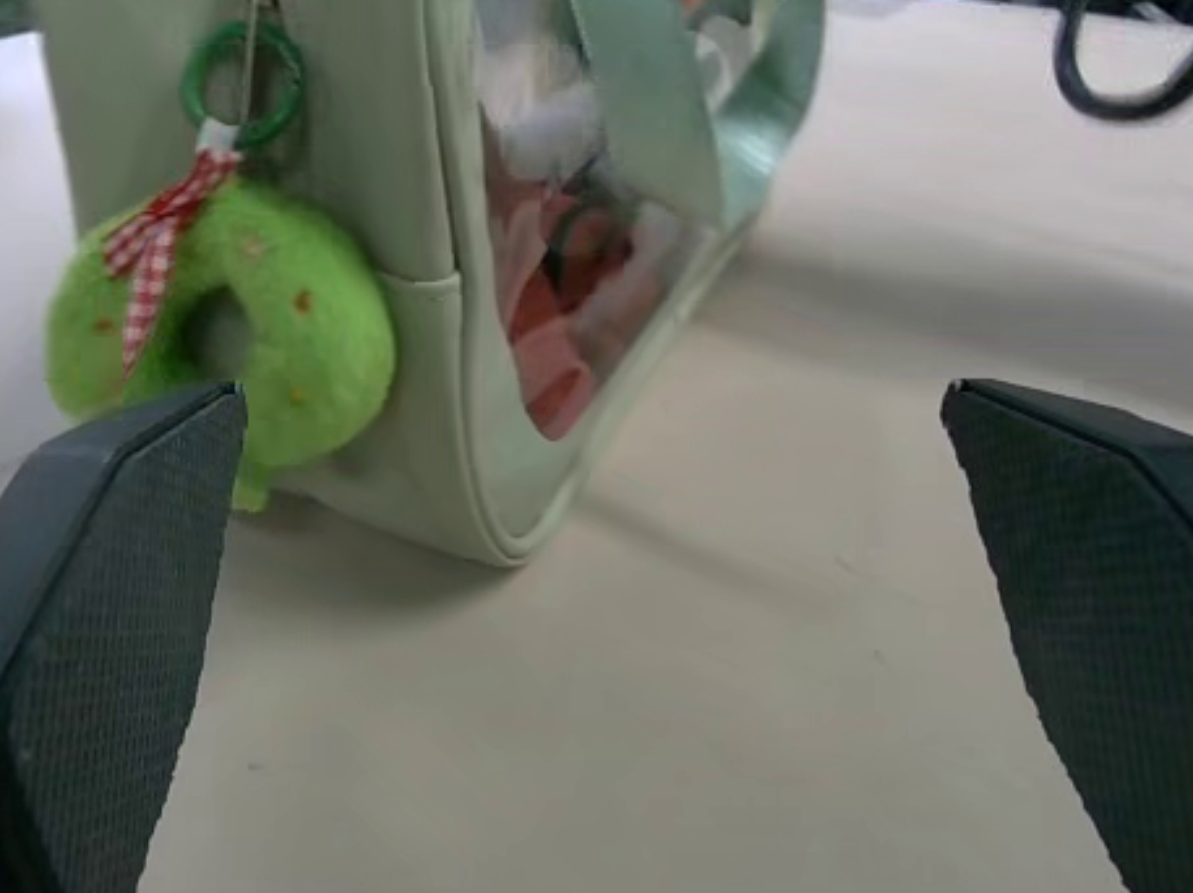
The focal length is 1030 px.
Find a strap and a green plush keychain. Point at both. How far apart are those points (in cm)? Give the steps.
Strap: pixel (693, 165), depth ~ 18.5 cm
Green plush keychain: pixel (217, 233), depth ~ 17.4 cm
Offset across the image ~ 8.4 cm
Depth offset = 18.5 - 17.4 = 1.1 cm
Total distance = sqrt(offset across the image**2 + depth offset**2) = sqrt(8.4**2 + 1.1**2) = 8.5 cm
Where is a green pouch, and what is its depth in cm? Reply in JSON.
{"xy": [554, 113], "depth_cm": 22.0}
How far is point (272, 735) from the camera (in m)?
0.19
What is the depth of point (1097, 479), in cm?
7.8
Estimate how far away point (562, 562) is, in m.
0.23
